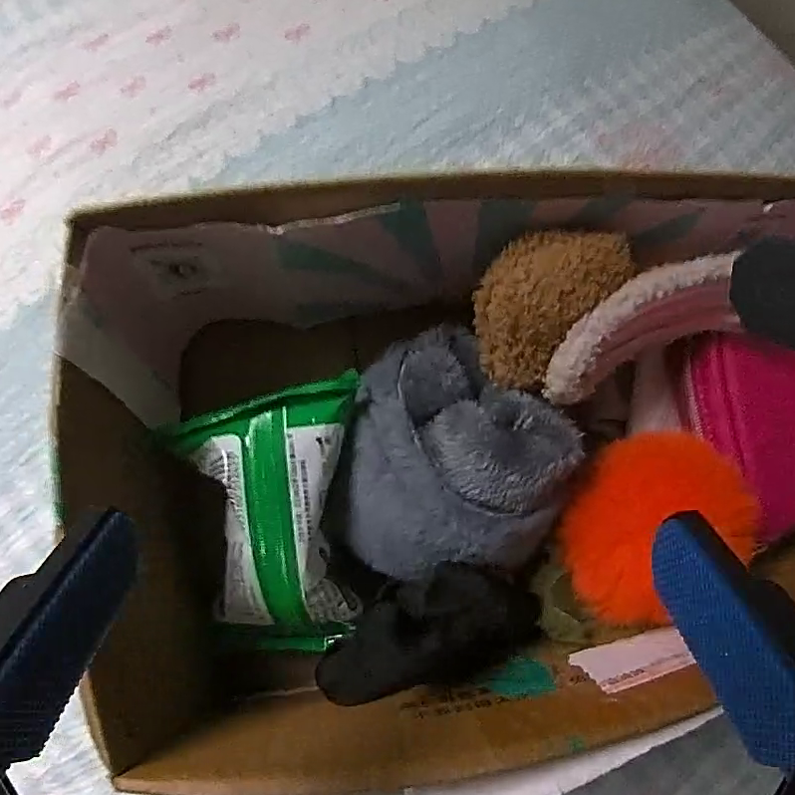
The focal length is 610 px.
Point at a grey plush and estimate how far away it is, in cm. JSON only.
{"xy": [459, 468], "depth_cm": 16.7}
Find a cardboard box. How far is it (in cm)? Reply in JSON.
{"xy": [166, 729], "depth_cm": 14.4}
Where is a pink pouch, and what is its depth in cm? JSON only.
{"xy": [753, 400], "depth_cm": 18.6}
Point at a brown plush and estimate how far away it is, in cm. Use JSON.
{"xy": [548, 279], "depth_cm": 17.6}
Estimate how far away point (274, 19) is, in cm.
30.8
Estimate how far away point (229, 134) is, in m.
0.282
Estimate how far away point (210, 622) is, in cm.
19.4
